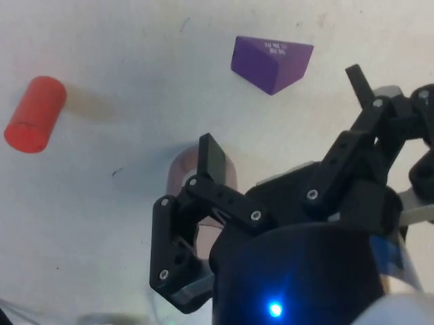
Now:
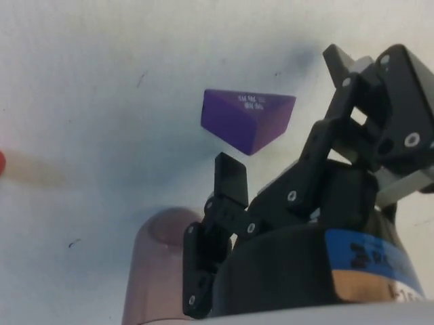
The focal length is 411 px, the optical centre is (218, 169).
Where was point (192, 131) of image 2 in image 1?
[223, 73]
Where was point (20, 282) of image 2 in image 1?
[67, 204]
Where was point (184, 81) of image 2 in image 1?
[219, 28]
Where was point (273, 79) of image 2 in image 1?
[295, 29]
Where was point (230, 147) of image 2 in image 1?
[255, 88]
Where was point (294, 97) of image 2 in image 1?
[312, 46]
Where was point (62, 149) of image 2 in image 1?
[113, 85]
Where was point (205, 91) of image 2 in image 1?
[237, 37]
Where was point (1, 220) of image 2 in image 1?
[57, 147]
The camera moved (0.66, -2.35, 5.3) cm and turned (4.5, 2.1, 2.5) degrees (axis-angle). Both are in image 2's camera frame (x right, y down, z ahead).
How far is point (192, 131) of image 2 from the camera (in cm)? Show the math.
Match in image 1: (223, 73)
Lens distortion: small
With the camera's turn undone = (223, 73) rotated by (-4.5, -2.1, -2.5) degrees = (205, 107)
Disparity in y = 107 - 131 = -24 px
Pixels from centre = 107 - 169 = -62 px
Depth = (focal length × move down - pixels from centre × move ahead) / disparity = (411 × (-2.35) - (-62) × 5.3) / (-24) = (-965.85 - (-328.6)) / (-24) = -637.25 / (-24) = 26.6 cm
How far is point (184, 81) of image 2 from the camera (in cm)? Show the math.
Match in image 1: (219, 28)
Lens distortion: small
With the camera's turn undone = (219, 28) rotated by (-4.5, -2.1, -2.5) degrees = (199, 64)
Disparity in y = 64 - 81 = -17 px
Pixels from centre = 64 - 169 = -105 px
Depth = (focal length × move down - pixels from centre × move ahead) / disparity = (411 × (-2.35) - (-105) × 5.3) / (-17) = (-965.85 - (-556.5)) / (-17) = -409.35 / (-17) = 24.1 cm
